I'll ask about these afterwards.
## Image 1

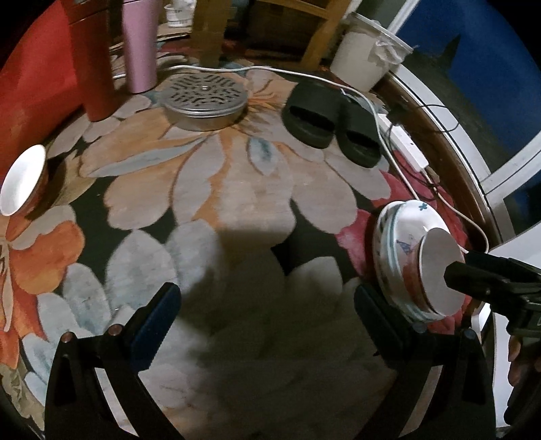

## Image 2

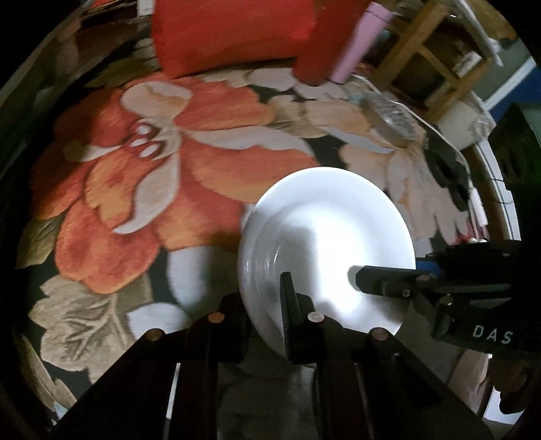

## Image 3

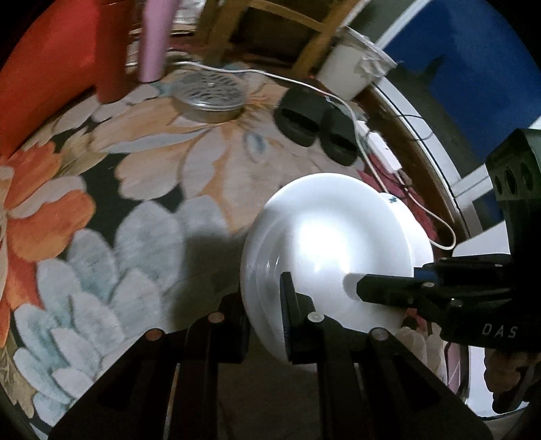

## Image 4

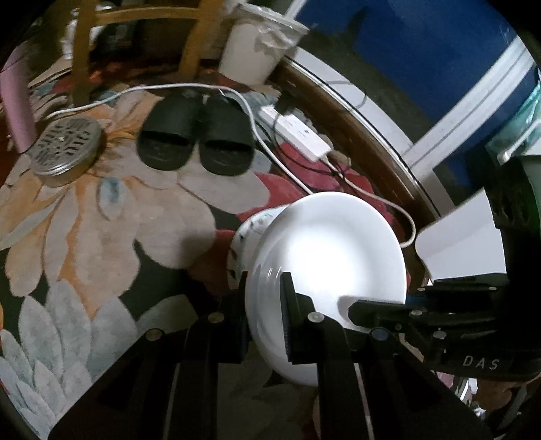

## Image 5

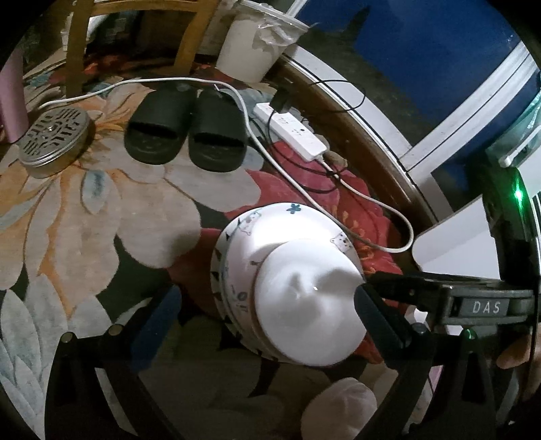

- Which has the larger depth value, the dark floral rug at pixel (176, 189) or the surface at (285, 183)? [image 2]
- The dark floral rug at pixel (176, 189), by depth.
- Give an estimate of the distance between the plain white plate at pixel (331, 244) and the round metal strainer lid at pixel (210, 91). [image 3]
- Straight line: 12.6 in.
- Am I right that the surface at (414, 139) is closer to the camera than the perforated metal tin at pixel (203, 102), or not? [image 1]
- No.
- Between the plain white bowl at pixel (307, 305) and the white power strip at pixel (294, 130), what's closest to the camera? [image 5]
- The plain white bowl is closest.
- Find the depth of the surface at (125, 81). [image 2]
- Looks like 8.3 in.
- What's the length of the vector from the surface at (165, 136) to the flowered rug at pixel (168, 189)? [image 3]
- Approximately 3.8 in.
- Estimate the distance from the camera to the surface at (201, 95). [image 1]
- Approximately 10.3 in.
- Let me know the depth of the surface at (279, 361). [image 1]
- The camera is 7.3 in from the surface at (279, 361).
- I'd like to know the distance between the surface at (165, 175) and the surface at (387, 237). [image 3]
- Looks like 10.1 in.
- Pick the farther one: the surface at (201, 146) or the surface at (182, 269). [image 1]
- It would be the surface at (201, 146).
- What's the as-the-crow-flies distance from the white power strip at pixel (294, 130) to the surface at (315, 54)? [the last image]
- ~14.2 in
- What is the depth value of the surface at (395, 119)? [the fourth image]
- The surface at (395, 119) sits about 17.9 in away.
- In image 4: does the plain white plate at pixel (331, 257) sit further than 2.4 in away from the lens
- Yes.
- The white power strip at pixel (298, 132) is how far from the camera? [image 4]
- Depth: 17.7 in.
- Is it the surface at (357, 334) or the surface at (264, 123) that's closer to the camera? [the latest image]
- The surface at (357, 334) is the nearer one.
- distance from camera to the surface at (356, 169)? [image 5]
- The surface at (356, 169) sits about 21.7 in away.
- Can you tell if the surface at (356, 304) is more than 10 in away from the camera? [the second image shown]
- No.
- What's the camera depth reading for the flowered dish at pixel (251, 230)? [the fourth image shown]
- Roughly 9.4 in.
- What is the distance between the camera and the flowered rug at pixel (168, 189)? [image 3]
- Its depth is about 9.3 in.
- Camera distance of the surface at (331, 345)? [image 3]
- I'd estimate 2.4 in.
